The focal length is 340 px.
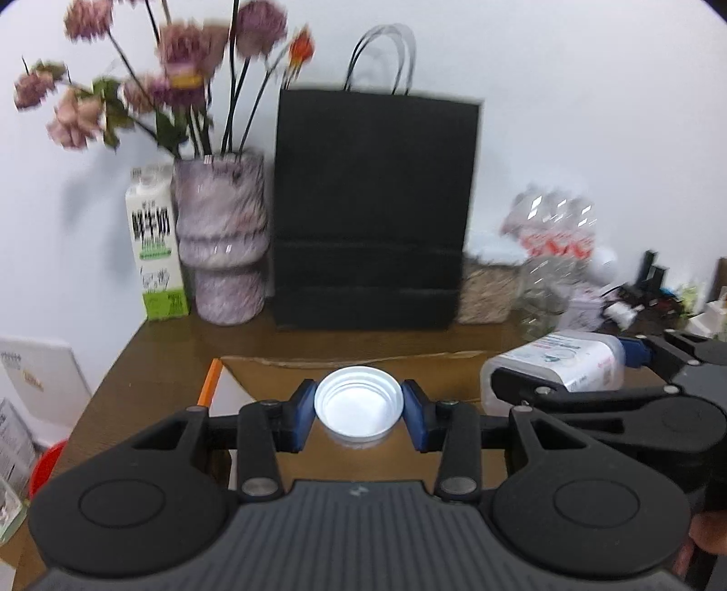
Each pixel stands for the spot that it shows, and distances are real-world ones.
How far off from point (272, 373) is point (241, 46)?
0.338 meters

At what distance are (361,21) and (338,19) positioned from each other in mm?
36

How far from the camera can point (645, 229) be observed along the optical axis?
573mm

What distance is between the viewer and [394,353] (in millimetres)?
449

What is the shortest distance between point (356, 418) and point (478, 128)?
1.248 feet

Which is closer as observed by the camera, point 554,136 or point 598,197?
point 554,136

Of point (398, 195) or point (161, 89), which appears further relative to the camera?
point (398, 195)

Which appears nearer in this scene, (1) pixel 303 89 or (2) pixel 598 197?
(1) pixel 303 89

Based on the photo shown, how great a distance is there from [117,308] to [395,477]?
630mm

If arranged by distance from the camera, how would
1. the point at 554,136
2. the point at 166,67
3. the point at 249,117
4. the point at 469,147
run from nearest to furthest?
the point at 166,67 → the point at 469,147 → the point at 249,117 → the point at 554,136

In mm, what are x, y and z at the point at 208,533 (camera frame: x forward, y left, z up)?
(43, 25, -38)

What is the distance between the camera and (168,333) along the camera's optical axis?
1.472 ft

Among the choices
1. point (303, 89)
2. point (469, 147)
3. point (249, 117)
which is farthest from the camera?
point (249, 117)

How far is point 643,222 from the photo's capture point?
1.855ft

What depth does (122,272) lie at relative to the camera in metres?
0.538

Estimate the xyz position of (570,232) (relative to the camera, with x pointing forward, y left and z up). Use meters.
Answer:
(0.528, -0.387, 0.131)

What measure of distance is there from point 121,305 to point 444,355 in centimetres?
62.1

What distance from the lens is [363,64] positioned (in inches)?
16.51

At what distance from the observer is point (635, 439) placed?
3.06 inches

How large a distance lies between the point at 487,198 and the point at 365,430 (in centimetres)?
51.0

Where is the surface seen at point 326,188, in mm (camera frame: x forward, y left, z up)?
(404, 42, 144)

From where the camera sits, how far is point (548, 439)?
0.080 m

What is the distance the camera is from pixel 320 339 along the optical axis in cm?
46.8
